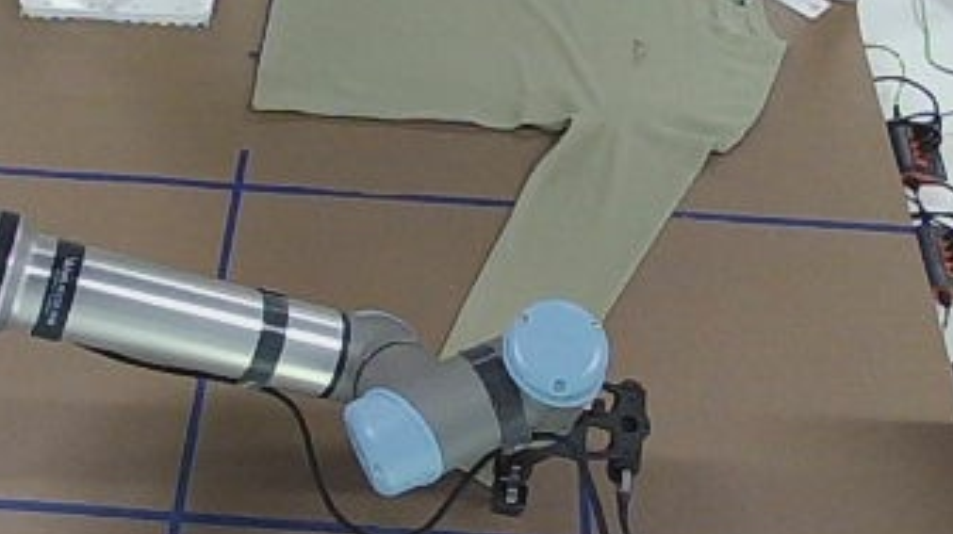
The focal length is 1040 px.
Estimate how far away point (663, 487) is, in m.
1.040
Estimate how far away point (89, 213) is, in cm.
123.0
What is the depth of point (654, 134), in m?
1.292
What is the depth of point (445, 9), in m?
1.423
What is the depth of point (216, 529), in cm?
101.3
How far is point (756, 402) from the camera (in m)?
1.091
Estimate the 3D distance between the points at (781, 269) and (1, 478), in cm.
87.2
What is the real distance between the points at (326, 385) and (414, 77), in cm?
60.6
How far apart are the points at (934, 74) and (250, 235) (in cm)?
101.7
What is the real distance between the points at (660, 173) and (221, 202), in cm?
52.8
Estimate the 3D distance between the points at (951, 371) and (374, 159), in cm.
68.6
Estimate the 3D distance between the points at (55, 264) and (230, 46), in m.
0.674
